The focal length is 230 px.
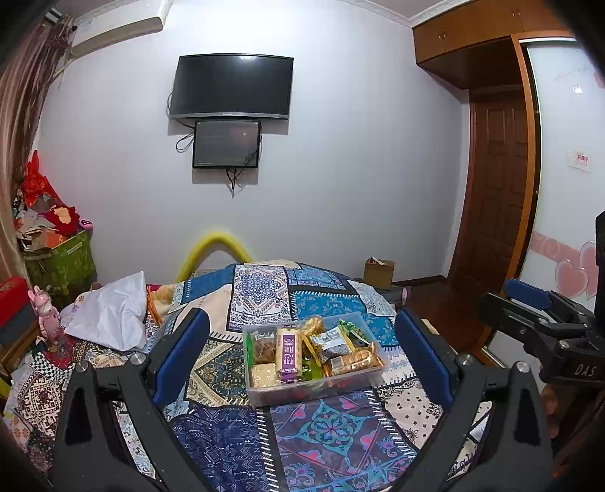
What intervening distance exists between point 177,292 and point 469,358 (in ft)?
2.797

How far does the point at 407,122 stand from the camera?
4.980 ft

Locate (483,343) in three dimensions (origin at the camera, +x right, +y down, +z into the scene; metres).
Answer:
(1.084, 0.595, 0.988)

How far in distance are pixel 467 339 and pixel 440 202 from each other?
1.220 m

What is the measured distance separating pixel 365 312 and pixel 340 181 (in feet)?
3.561

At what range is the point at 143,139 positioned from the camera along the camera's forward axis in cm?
109.4

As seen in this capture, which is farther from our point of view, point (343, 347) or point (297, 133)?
point (297, 133)

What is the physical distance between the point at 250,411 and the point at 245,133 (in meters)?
1.307

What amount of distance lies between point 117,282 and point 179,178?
0.752 m

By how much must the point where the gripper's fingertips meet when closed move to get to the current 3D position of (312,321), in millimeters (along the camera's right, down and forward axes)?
(19, 119, 317)

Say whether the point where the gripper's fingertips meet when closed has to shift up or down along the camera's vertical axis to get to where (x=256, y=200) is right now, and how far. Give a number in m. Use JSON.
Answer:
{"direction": "up", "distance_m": 0.311}

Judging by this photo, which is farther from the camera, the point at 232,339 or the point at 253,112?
the point at 253,112

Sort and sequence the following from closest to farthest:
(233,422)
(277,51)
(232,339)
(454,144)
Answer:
(233,422) → (232,339) → (277,51) → (454,144)

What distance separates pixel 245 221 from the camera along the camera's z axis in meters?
1.455

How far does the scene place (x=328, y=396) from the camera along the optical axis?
0.356 metres

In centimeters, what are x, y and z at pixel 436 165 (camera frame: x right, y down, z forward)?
(116.1, -68.7, 170.9)

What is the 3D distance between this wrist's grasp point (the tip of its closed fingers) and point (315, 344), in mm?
305

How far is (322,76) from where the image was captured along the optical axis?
1262 mm

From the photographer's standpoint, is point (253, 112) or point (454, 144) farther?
point (454, 144)

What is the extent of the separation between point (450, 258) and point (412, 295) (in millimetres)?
618

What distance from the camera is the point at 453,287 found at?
6.524ft

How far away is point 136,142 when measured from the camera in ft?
3.550

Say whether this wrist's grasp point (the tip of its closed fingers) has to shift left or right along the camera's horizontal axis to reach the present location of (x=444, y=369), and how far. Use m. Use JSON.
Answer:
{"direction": "right", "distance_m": 0.052}

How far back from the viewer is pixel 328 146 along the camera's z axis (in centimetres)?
143.3

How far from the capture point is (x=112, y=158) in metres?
1.049

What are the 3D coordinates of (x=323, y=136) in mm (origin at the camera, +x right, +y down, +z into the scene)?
(131, -705, 1405)

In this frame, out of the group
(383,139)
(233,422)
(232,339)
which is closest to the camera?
(233,422)
